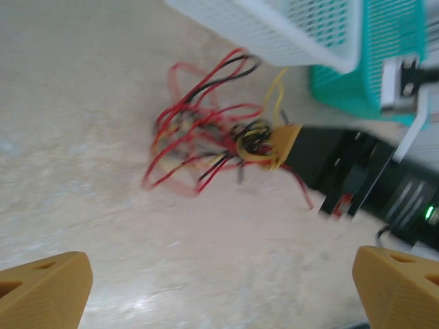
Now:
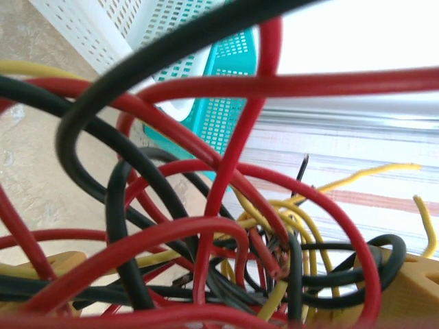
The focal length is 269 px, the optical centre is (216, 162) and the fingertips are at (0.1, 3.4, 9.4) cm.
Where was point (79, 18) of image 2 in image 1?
[237, 14]
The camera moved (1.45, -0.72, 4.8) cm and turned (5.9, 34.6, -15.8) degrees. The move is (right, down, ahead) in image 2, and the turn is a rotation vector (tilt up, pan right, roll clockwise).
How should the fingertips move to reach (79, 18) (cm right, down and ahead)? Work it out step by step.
Match in image 1: (237, 14)
Lens distortion: too large to triangulate
Depth: about 21.0 cm
Right of the camera: about -10.9 cm
Down from the camera: about -11.5 cm
Offset = (right, down, depth) - fingertips = (-10.9, -11.5, 21.0) - (0.1, 3.4, 9.4) = (-11.0, -14.9, 11.6) cm
Is that point where the fingertips would close? no
